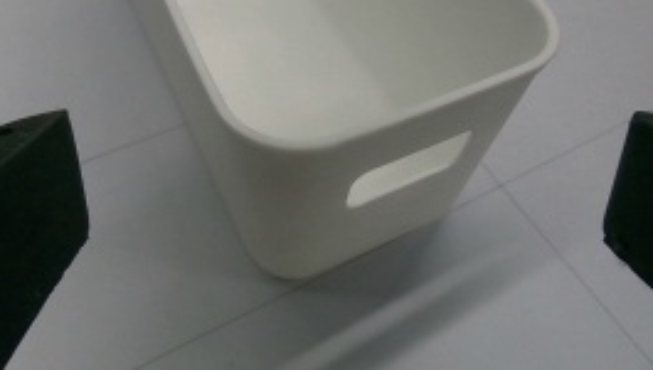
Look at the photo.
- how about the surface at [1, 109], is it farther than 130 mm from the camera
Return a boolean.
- true
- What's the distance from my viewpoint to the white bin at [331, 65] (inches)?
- That's 10.4 in.
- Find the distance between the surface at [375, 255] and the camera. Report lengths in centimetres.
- I'd say 21.2 cm.
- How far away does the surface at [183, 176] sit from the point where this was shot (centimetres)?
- Around 22.7 cm.
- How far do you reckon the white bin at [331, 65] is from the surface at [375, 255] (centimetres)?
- They're about 10.2 cm apart.
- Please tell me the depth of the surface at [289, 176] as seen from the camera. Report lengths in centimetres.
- Maybe 13.1 cm.
